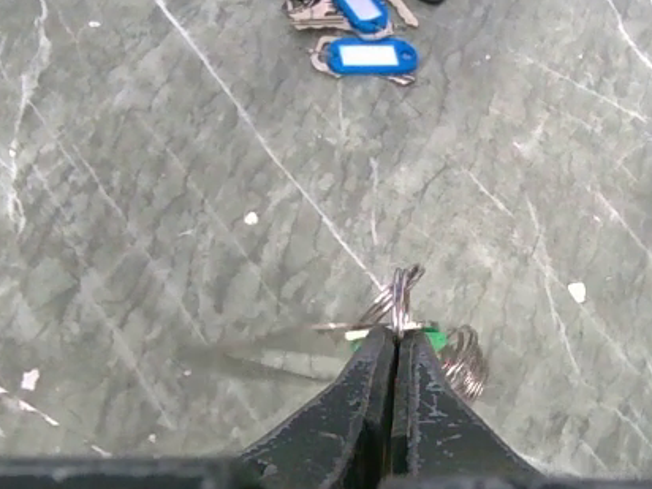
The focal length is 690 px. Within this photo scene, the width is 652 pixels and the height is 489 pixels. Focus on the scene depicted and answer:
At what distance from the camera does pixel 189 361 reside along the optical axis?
0.298m

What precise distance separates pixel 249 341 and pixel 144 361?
4.3 centimetres

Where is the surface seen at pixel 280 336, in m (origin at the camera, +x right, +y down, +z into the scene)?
(-0.019, 0.040, 0.304)

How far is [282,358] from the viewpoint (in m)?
0.300

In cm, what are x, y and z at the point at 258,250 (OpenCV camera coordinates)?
(-2.9, 0.3, 31.9)

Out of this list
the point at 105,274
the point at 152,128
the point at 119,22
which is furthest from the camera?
the point at 119,22

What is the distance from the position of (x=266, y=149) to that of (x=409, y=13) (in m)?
0.116

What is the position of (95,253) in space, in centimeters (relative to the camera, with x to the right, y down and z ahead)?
(-9.8, 0.4, 31.4)

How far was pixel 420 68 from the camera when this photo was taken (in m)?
0.365

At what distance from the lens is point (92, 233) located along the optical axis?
1.042 ft

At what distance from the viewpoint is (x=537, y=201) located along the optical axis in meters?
0.339

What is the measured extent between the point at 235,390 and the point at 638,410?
0.183 m

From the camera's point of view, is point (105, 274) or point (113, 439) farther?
point (105, 274)

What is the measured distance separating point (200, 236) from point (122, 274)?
3.6cm

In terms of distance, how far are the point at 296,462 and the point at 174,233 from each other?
251 mm

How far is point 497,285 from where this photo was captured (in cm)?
31.9

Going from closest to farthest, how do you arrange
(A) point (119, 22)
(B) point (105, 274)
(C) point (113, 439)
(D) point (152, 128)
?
(C) point (113, 439) < (B) point (105, 274) < (D) point (152, 128) < (A) point (119, 22)

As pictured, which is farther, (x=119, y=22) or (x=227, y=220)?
(x=119, y=22)

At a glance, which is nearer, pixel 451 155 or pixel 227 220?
pixel 227 220

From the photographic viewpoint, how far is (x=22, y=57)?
350 mm

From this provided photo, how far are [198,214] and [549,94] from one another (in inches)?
7.78

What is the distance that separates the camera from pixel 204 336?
302 mm

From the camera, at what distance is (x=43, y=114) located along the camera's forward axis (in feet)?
1.112
